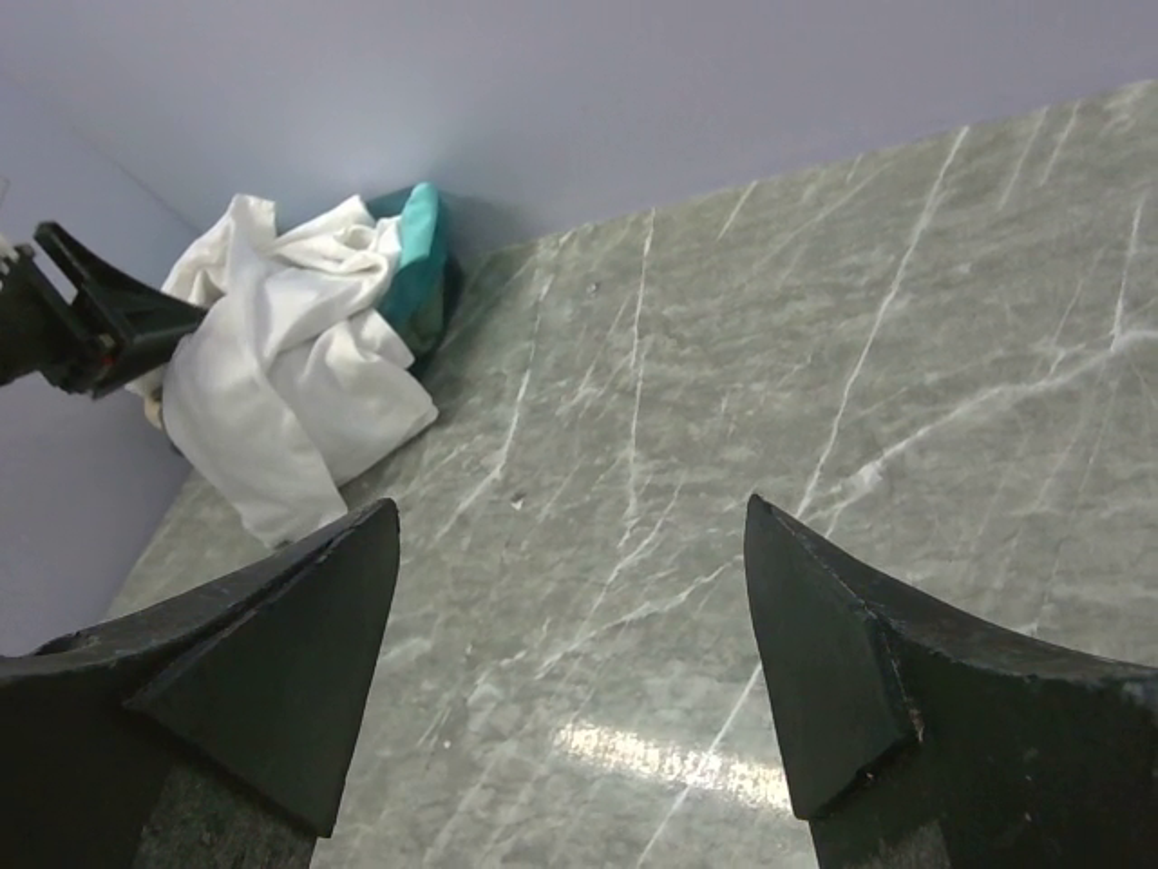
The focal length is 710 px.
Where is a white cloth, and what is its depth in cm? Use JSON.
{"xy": [292, 390], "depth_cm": 54.6}
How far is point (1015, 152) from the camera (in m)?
0.441
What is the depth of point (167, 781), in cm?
7.0
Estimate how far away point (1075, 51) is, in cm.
42.1
